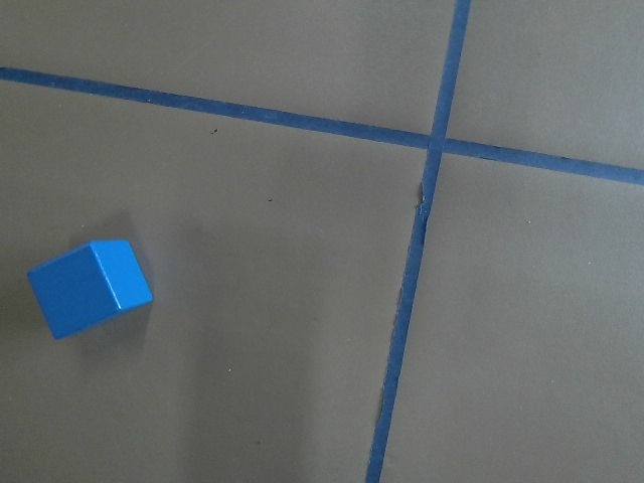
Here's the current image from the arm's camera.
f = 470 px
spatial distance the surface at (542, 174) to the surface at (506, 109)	5 cm
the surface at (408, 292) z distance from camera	33 cm
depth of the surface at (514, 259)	33 cm
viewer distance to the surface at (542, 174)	32 cm
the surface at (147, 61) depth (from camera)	34 cm
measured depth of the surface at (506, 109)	32 cm
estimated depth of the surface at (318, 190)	34 cm
